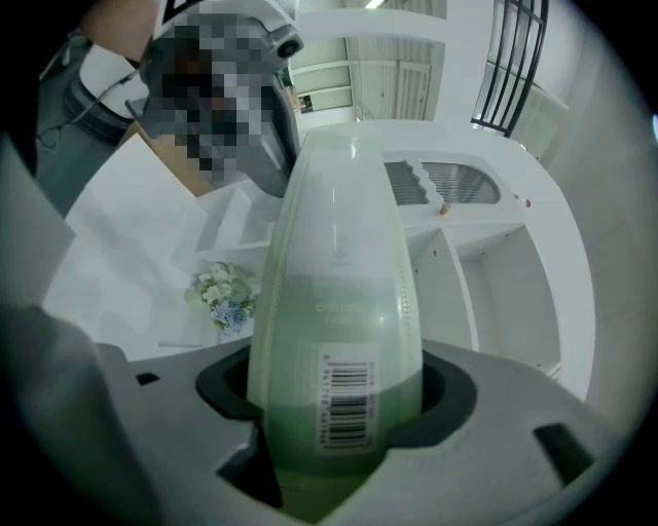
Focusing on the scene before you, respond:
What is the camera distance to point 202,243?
538 mm

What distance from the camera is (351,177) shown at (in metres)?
0.091

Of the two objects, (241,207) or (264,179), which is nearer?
(264,179)

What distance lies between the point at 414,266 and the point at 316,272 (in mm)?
485

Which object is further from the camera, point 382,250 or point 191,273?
point 191,273

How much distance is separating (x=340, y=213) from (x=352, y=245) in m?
0.020

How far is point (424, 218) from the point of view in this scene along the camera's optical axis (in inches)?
11.72

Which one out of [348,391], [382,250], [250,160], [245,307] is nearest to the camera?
[348,391]

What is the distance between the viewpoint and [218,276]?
382 mm

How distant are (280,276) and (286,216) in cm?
3.4

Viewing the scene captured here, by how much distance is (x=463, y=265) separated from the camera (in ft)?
1.557

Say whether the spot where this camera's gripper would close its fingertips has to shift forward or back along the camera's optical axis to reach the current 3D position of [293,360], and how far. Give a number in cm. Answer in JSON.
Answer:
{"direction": "back", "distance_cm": 5.9}

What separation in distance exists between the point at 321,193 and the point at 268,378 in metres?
0.091

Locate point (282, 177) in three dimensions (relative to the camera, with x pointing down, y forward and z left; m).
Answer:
(-0.061, 0.103, 0.036)

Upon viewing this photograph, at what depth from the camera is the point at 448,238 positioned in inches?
11.19

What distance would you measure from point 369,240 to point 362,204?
0.91 inches

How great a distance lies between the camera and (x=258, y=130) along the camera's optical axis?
0.238 feet

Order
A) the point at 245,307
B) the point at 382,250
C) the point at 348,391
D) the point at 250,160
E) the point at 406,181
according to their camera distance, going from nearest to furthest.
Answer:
the point at 348,391, the point at 382,250, the point at 250,160, the point at 406,181, the point at 245,307

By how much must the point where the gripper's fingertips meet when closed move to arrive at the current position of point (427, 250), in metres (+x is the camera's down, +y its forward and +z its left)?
(-0.078, 0.266, -0.263)

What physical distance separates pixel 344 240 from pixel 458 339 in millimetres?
349

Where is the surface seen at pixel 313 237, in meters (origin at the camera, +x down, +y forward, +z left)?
(-0.010, 0.071, 0.008)

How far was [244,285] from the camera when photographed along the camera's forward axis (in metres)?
0.461

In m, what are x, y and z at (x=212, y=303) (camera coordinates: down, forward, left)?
(0.123, 0.362, 0.329)

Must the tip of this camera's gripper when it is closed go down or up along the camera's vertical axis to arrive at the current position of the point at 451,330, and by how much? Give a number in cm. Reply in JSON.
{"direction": "down", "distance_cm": 9.9}

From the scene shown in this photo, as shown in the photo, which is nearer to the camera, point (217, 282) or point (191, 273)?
point (217, 282)

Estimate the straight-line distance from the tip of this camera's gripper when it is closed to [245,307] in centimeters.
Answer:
45.0

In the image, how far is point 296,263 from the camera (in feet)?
0.215
